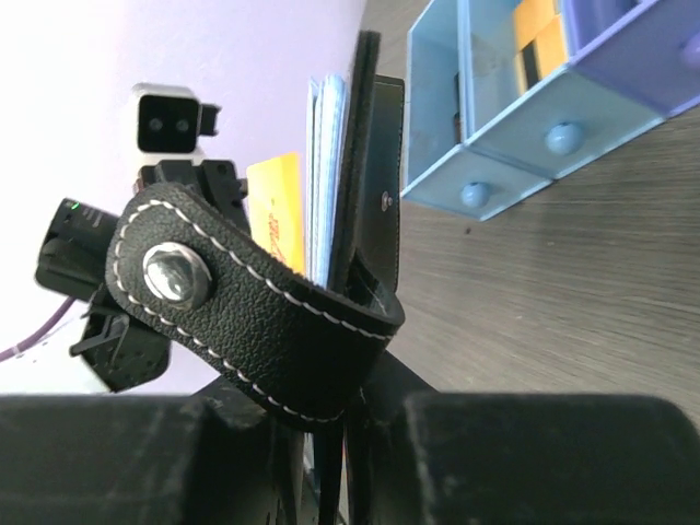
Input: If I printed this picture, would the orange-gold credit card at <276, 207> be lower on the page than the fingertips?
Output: no
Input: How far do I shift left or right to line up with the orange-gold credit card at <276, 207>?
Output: 2.5 cm left
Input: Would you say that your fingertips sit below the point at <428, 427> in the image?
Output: no
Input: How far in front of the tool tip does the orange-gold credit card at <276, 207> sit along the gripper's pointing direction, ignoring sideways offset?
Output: 7.8 cm
